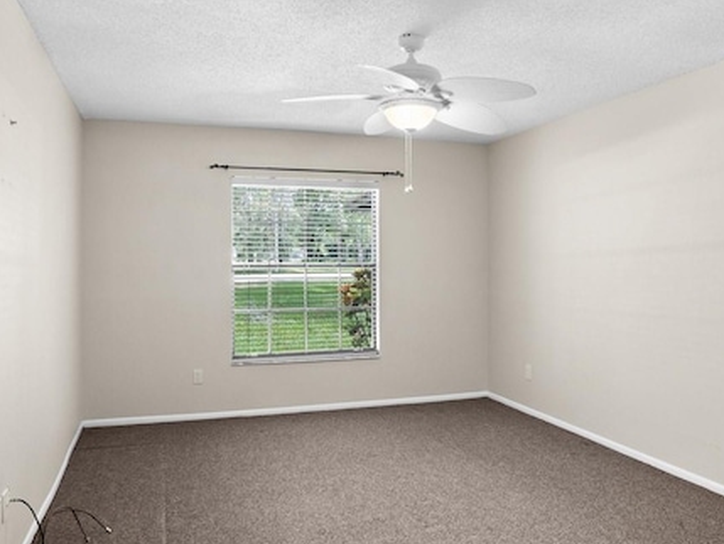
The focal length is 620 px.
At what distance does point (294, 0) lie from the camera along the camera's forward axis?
8.47 ft

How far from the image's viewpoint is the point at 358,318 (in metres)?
5.47

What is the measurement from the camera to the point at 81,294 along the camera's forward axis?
4.61m

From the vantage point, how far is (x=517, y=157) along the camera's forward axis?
5.32 metres

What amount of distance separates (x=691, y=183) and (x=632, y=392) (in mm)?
1393

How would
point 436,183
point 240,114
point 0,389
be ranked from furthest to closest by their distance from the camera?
1. point 436,183
2. point 240,114
3. point 0,389

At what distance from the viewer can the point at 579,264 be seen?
4.58 metres

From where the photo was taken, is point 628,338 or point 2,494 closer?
point 2,494

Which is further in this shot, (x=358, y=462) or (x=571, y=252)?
(x=571, y=252)

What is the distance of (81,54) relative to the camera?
3224mm

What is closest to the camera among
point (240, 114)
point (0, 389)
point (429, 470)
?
point (0, 389)

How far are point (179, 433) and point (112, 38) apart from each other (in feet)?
9.28

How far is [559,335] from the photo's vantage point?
483 cm

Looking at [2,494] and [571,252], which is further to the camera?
[571,252]

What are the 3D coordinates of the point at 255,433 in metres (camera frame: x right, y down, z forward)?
(-0.79, 1.19, 4.57)

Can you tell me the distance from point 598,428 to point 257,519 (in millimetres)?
2574

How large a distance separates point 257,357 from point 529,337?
2.28 meters

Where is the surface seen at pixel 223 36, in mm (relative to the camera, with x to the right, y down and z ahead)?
(-674, -1145, 2966)

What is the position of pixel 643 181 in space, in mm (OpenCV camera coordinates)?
(1789, -575, 3979)

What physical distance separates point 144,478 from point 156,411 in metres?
1.30

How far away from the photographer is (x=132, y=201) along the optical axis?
476 centimetres

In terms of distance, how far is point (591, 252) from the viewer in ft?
14.6

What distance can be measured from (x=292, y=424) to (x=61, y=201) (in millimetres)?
2342
